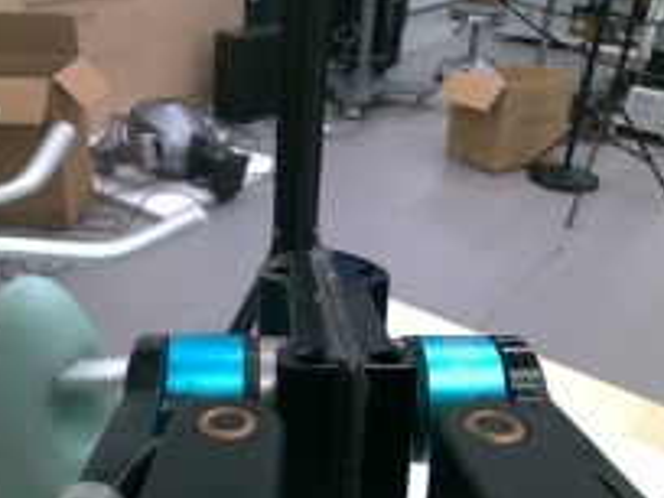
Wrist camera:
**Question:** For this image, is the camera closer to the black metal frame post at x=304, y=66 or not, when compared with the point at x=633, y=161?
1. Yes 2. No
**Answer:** 1. Yes

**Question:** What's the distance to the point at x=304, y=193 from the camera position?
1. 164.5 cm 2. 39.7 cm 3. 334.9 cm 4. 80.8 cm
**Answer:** 1. 164.5 cm

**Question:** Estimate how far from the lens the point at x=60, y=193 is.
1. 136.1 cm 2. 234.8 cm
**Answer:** 2. 234.8 cm

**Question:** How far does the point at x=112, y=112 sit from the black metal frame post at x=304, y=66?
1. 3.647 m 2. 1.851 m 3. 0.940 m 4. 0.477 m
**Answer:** 2. 1.851 m

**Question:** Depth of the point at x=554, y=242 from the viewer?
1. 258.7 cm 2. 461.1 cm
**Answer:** 1. 258.7 cm

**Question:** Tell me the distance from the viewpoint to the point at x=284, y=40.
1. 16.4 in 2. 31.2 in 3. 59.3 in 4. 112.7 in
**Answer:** 3. 59.3 in

